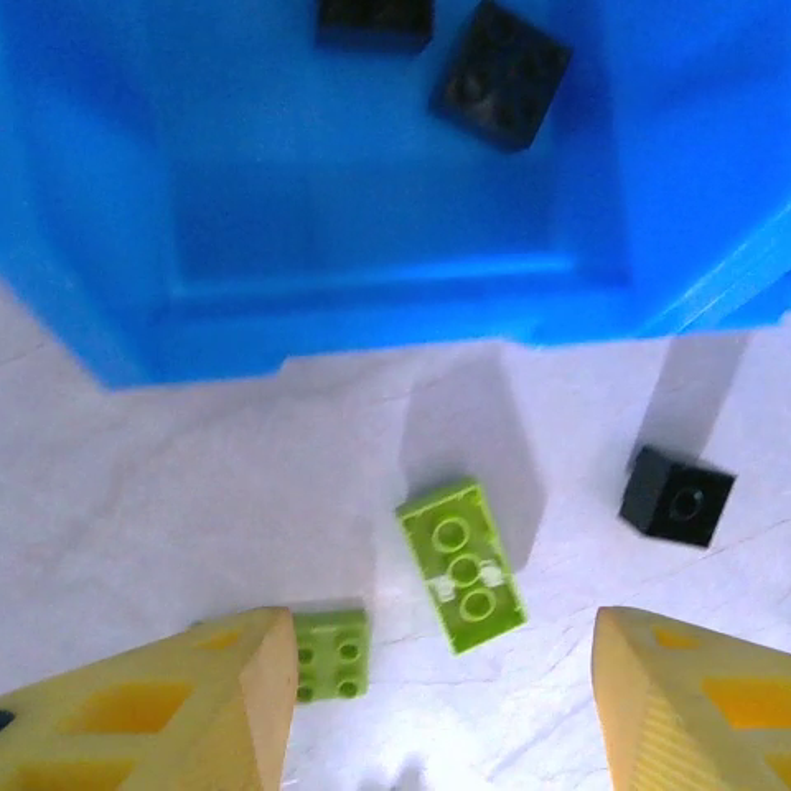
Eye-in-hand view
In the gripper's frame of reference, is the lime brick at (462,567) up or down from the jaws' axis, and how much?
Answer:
down: 9cm
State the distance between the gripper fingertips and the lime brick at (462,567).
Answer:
15cm
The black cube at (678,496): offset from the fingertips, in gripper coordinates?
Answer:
right: 9cm / down: 7cm / forward: 13cm
